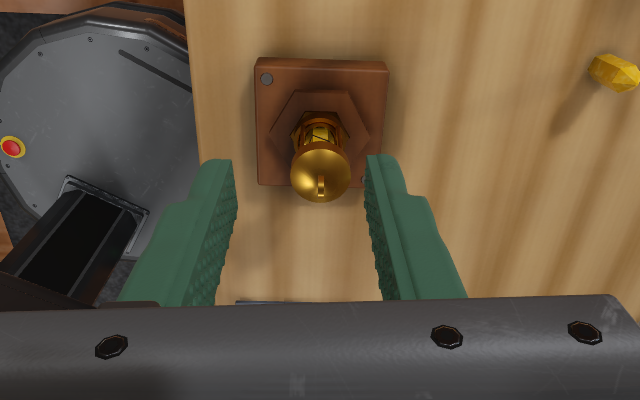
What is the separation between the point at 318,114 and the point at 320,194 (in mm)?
61

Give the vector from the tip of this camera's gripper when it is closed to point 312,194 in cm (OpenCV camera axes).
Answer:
(0.3, 0.4, 5.3)

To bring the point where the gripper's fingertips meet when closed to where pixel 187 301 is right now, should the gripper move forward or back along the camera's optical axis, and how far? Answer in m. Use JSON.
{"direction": "back", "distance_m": 0.062}

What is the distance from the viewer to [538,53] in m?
0.261

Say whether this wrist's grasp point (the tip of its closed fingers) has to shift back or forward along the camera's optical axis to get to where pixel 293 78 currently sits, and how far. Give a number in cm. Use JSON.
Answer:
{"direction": "forward", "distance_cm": 8.3}

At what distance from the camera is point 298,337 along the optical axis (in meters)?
0.071

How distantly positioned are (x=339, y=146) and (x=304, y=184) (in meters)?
0.026

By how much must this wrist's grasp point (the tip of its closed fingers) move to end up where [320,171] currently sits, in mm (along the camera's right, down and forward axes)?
(7, -6, 45)

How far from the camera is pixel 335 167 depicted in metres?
0.210

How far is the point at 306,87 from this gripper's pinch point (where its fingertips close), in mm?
101

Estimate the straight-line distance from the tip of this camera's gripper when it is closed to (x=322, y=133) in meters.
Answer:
0.085

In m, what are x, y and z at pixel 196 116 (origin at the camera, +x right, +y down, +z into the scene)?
(-0.074, -0.050, 0.279)

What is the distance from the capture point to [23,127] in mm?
920

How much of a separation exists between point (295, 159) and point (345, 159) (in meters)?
0.023

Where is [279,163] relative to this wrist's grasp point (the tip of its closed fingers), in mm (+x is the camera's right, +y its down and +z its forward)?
(-17, -15, 109)

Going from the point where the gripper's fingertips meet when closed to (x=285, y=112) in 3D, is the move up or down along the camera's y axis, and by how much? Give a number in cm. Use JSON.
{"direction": "up", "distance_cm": 4.0}

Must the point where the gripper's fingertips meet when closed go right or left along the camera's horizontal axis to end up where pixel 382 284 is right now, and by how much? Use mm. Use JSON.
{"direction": "right", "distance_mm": 23}

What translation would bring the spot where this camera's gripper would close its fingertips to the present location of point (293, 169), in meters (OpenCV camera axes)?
(-0.005, -0.008, 0.050)

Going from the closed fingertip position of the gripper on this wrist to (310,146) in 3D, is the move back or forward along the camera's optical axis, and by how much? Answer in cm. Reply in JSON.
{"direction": "forward", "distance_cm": 4.9}

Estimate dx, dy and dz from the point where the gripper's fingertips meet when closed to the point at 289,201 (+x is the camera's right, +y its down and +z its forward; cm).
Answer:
(-1.3, 0.7, 14.5)
